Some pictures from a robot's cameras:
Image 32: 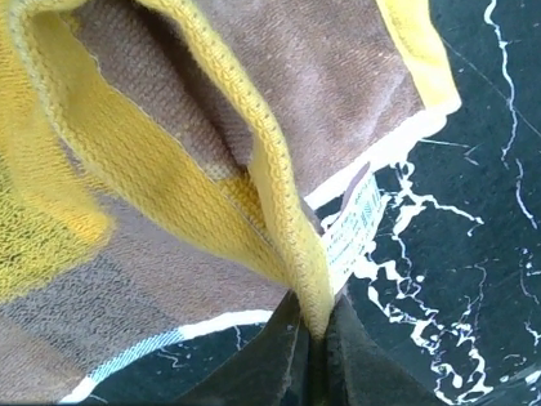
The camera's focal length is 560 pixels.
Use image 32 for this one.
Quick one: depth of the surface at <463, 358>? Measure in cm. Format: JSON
{"answer_cm": 34.2}

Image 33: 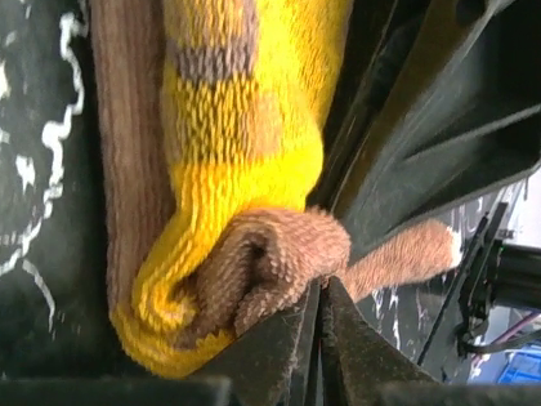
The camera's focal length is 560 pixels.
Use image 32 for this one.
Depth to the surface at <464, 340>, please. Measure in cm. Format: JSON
{"answer_cm": 33.1}

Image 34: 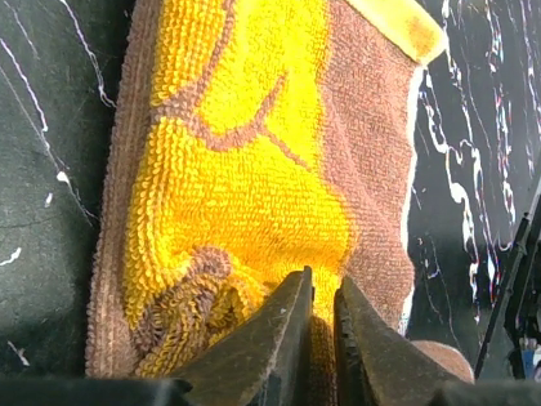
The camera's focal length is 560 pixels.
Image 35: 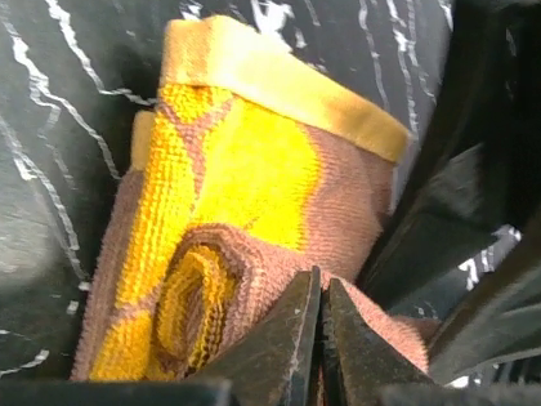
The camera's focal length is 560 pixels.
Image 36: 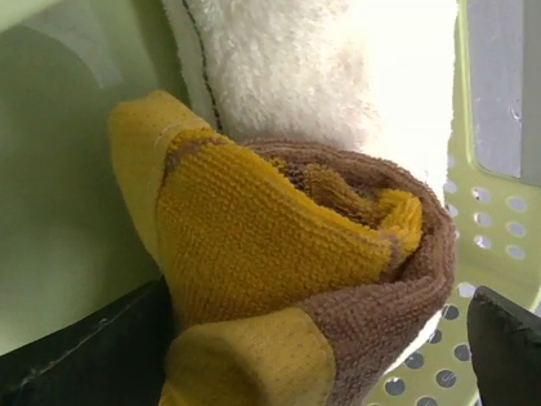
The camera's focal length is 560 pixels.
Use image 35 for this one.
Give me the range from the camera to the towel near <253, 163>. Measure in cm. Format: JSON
{"answer_cm": 15.4}

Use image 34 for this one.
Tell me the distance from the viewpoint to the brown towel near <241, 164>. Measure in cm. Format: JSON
{"answer_cm": 12.9}

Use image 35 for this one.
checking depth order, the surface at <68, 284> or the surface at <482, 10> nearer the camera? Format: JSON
{"answer": "surface at <68, 284>"}

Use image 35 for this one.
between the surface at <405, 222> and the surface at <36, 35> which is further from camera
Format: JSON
{"answer": "surface at <405, 222>"}

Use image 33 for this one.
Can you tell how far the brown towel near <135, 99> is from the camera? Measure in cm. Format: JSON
{"answer_cm": 10.1}

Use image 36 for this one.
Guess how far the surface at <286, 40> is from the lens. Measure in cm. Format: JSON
{"answer_cm": 13.2}

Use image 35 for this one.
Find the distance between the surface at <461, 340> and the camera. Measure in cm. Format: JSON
{"answer_cm": 17.0}

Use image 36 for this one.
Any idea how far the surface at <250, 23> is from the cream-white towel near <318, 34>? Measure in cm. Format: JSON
{"answer_cm": 1.6}

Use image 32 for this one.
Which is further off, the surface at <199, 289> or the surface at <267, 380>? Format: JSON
{"answer": "surface at <199, 289>"}

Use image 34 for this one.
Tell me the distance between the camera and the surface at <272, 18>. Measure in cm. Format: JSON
{"answer_cm": 14.4}

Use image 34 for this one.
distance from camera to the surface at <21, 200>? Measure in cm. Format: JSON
{"answer_cm": 10.7}

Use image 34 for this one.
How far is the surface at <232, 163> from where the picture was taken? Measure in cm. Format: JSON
{"answer_cm": 12.7}

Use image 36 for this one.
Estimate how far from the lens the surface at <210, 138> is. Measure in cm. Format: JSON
{"answer_cm": 11.1}

